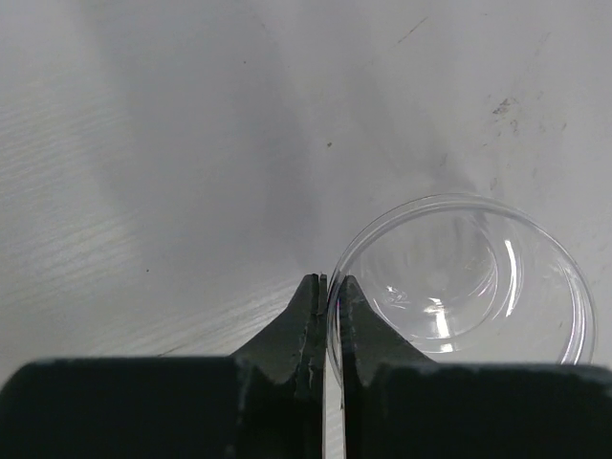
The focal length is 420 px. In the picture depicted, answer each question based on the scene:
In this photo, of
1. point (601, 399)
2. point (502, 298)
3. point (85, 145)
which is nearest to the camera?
point (601, 399)

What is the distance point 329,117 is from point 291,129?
17 mm

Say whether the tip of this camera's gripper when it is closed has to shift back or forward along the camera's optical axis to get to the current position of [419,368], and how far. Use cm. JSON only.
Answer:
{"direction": "back", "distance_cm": 11.7}

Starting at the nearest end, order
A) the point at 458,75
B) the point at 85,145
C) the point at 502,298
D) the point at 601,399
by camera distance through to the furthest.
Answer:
the point at 601,399
the point at 85,145
the point at 458,75
the point at 502,298

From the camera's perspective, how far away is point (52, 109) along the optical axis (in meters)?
0.158

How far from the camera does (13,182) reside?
161 millimetres

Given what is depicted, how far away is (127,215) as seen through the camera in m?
0.170

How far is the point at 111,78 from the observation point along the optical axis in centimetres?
16.0

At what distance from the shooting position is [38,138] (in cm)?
15.9

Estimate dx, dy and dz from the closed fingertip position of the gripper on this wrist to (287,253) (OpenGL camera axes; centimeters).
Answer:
(-1.9, 0.9, -3.6)

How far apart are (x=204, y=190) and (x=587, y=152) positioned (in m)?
0.195

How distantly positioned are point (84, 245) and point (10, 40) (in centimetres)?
7.6

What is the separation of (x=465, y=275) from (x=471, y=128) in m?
0.072

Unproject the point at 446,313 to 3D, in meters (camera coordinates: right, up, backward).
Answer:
(0.071, -0.042, -0.203)

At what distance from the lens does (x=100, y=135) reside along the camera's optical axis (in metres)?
0.163

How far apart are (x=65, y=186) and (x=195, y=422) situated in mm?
160

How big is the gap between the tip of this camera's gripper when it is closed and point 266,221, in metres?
0.048

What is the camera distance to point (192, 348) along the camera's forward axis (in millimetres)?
185

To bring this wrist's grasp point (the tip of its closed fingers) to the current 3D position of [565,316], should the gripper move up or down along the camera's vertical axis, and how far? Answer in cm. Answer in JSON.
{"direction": "down", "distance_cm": 3.0}

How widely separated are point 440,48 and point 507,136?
0.178 feet

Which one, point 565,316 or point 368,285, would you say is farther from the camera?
point 565,316

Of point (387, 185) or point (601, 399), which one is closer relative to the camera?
point (601, 399)

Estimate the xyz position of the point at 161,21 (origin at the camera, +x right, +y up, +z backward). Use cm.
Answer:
(-5.4, 7.8, -16.0)

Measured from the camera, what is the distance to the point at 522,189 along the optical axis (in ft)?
0.665

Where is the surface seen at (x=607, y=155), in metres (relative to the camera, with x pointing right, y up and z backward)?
(0.163, 0.040, -0.210)

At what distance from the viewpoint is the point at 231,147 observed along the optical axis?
17.3 cm

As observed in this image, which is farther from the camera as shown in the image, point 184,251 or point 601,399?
point 184,251
